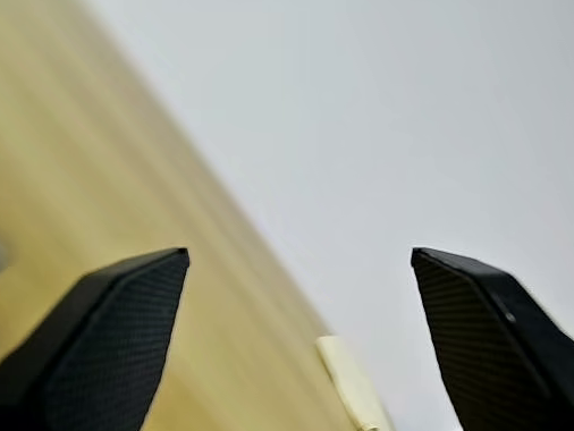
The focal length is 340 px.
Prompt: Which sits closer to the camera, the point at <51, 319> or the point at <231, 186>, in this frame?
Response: the point at <51, 319>

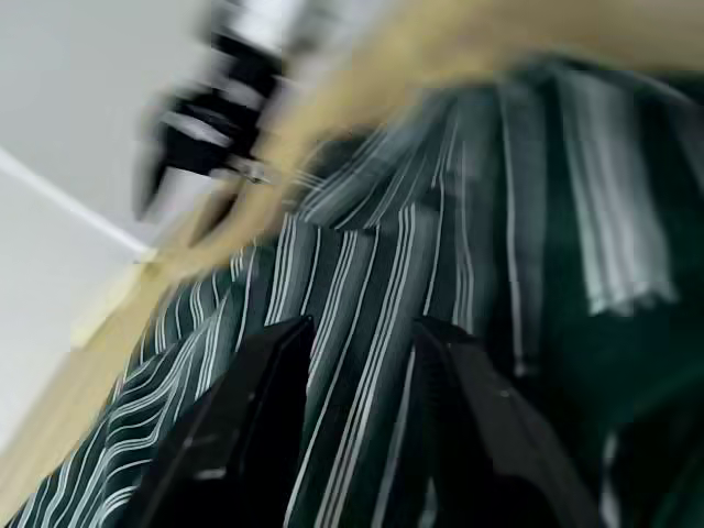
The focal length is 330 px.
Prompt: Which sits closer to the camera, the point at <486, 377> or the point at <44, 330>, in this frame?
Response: the point at <486, 377>

